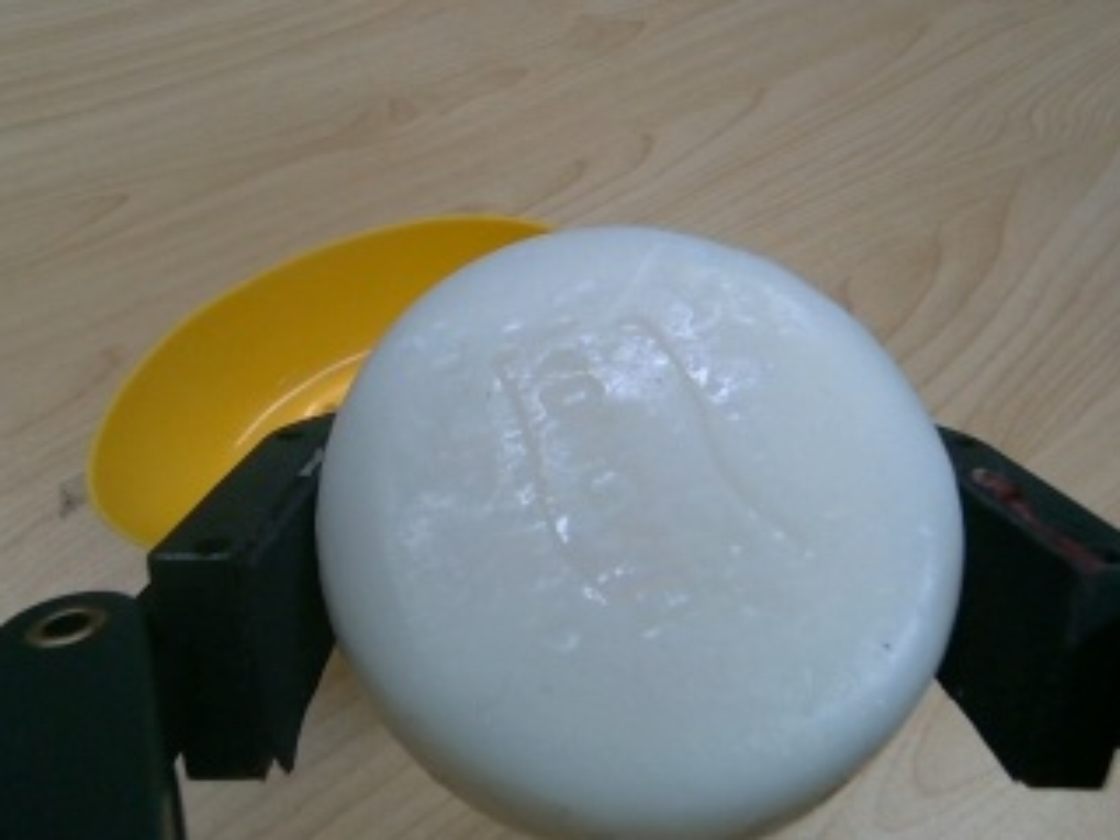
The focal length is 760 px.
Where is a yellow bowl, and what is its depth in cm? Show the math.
Pixel: (271, 351)
Endpoints: (89, 493), (452, 218)
Size in pixels = √((452 − 89)² + (493 − 218)²) = 455 px
True size ≈ 10.2 cm
Depth = focal length × true size / size in pixels = 760 × 10.2 / 455 = 17.0 cm
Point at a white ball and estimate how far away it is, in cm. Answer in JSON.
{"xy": [642, 533], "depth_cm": 6.9}
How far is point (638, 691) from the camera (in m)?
0.064
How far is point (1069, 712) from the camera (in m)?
0.068
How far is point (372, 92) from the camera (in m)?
0.298
